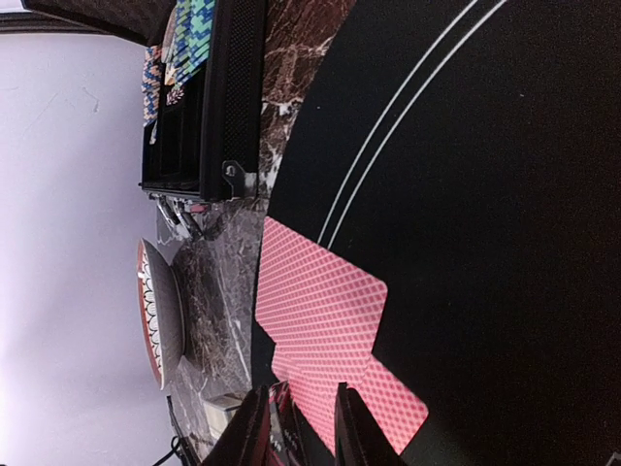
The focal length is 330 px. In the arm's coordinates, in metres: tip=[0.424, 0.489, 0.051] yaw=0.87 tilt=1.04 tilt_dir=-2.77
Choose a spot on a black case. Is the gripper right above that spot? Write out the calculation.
Black case: at (204, 155)
Spot straight below the gripper: (374, 376)
Gap right in the picture: about -0.089 m
Gap up in the picture: about 0.091 m
Picture right, in the arm's axes = (cos(yaw), sin(yaw)) = (cos(0.87), sin(0.87)) = (0.645, 0.764)
Picture up, in the arm's axes = (-sin(yaw), cos(yaw)) = (-0.764, 0.645)
Move = gap right * picture right + gap up * picture up = -0.089 * (0.645, 0.764) + 0.091 * (-0.764, 0.645) = (-0.127, -0.009) m
Target = tip + move = (0.424, 0.489) + (-0.127, -0.009) = (0.297, 0.480) m
Distance to move = sqrt((-0.127)^2 + (-0.009)^2) = 0.127 m
Lined up (within 0.02 m)? 0.127 >= 0.02, so no
